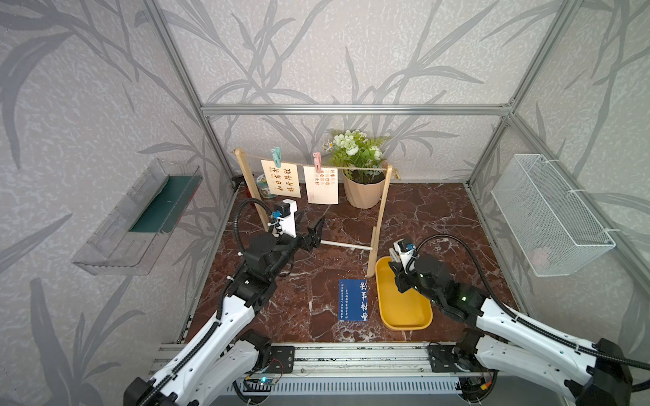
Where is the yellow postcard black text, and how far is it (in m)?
(283, 180), 0.737 m
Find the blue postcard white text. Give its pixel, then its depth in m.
(353, 293), 0.879 m
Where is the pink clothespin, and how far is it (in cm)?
(317, 157), 63.2 cm
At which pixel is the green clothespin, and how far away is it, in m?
(277, 155), 0.652 m
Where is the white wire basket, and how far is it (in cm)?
(564, 235), 61.6 cm
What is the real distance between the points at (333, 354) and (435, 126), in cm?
93.5
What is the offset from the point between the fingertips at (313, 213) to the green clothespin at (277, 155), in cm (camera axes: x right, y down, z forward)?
-9.0, -15.4, -5.2
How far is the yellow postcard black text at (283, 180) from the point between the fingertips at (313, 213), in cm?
13.7
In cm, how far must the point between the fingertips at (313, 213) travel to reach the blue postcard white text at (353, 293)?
36.0
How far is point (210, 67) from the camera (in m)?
0.858
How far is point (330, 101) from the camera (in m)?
0.961
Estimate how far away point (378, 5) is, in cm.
73.4
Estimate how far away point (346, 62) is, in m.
0.853
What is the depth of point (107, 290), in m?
0.608
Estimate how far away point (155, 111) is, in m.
0.758
